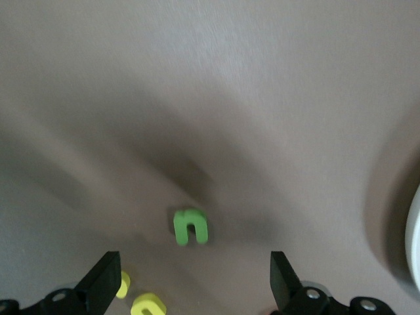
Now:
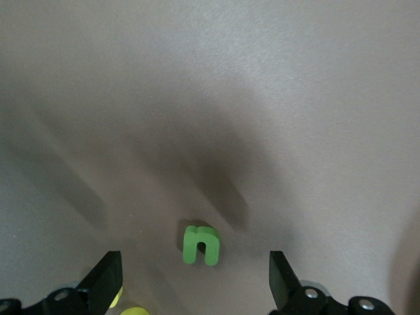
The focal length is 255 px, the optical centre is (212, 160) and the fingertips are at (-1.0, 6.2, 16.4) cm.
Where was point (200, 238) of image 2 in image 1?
[188, 220]
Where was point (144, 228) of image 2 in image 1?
[137, 218]
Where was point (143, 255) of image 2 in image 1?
[140, 244]
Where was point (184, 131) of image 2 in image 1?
[167, 129]
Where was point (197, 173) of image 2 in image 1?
[182, 165]
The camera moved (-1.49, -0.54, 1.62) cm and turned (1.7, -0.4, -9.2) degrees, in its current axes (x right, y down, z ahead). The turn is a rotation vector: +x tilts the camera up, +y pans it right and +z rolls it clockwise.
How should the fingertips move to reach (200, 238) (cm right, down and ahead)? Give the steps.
Same point in image 1: (188, 220)
Lens distortion: small
With the camera's turn undone = (188, 220) rotated by (-1.7, 0.4, 9.2) degrees = (180, 223)
Parallax in x = 180 - 200 = -20 px
Pixels from centre = 180 - 212 = -32 px
Depth = (focal length * move right - pixels from centre * move ahead) / parallax = (255 * (-1.49) - (-32) * 1.62) / (-20) = (-379.95 - (-51.84)) / (-20) = -328.11 / (-20) = 16.4 cm
Right of the camera = (x - centre x) * depth / focal length = (200 - 212) * 16.4 / 255 = -0.8 cm
Down from the camera = (y - centre y) * depth / focal length = (238 - 160) * 16.4 / 255 = 5.0 cm
From the fingertips = (right, down, depth) - fingertips = (-0.8, 5.0, 16.4) - (-1.0, 6.2, 16.4) = (0.2, -1.2, 0.0) cm
Between the fingers? maybe
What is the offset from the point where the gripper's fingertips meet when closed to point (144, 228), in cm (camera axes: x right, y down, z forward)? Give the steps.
Same point in image 1: (137, 218)
Lens distortion: small
With the camera's turn undone = (137, 218) rotated by (-1.7, 0.4, 9.2) degrees = (129, 213)
Parallax in x = 129 - 144 = -15 px
Pixels from centre = 129 - 212 = -83 px
Depth = (focal length * move right - pixels from centre * move ahead) / parallax = (255 * (-1.49) - (-83) * 1.62) / (-15) = (-379.95 - (-134.46)) / (-15) = -245.49 / (-15) = 16.4 cm
Right of the camera = (x - centre x) * depth / focal length = (144 - 212) * 16.4 / 255 = -4.4 cm
Down from the camera = (y - centre y) * depth / focal length = (228 - 160) * 16.4 / 255 = 4.4 cm
From the fingertips = (right, down, depth) - fingertips = (-4.4, 4.4, 16.4) - (-1.0, 6.2, 16.4) = (-3.4, -1.8, 0.0) cm
Between the fingers? no
